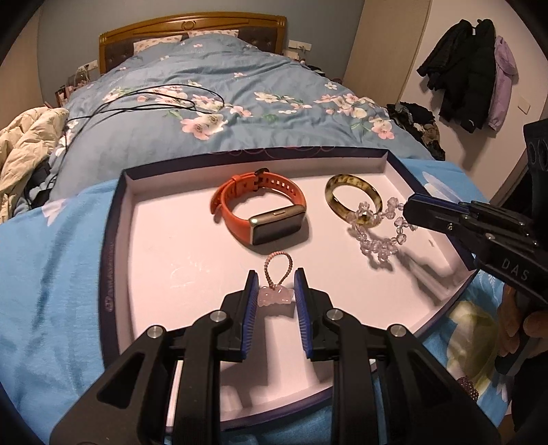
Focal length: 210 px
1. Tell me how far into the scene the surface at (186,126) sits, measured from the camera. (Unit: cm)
36.5
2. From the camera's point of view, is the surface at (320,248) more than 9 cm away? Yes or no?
yes
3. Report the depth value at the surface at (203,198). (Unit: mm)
172
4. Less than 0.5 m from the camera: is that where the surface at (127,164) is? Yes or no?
yes
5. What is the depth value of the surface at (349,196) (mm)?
204
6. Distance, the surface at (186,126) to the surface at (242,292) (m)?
0.386
